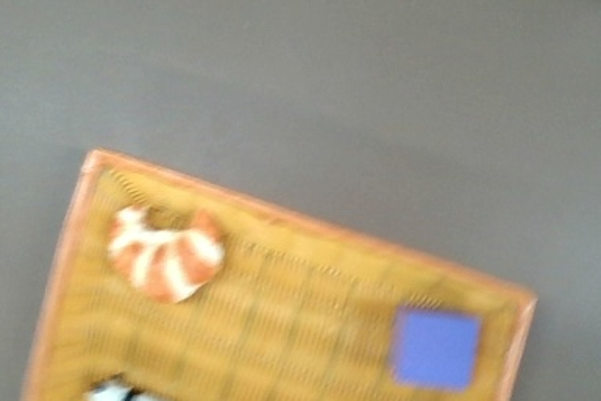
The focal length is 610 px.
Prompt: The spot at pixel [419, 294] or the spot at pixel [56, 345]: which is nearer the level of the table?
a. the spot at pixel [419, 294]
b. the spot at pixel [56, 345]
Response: a.

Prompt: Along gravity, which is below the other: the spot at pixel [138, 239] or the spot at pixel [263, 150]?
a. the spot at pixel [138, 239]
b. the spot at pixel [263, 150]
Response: b.

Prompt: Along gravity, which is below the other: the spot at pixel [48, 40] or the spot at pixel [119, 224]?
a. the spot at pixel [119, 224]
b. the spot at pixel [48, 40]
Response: b.

